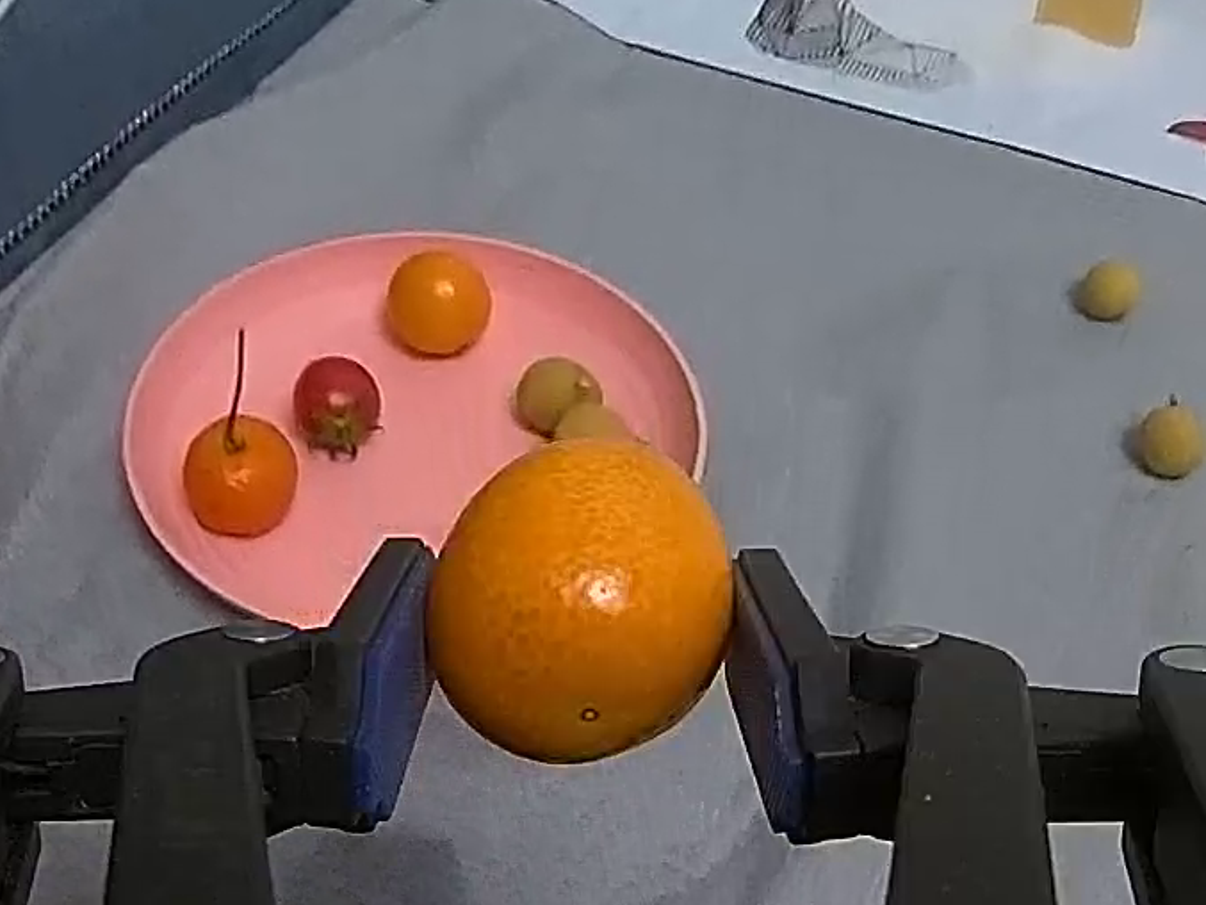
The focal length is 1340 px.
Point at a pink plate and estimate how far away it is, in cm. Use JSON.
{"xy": [305, 303], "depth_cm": 51.6}
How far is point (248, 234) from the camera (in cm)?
54.7
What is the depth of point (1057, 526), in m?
0.454
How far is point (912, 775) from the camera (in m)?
0.078
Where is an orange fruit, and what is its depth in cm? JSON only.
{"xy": [581, 594], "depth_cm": 12.3}
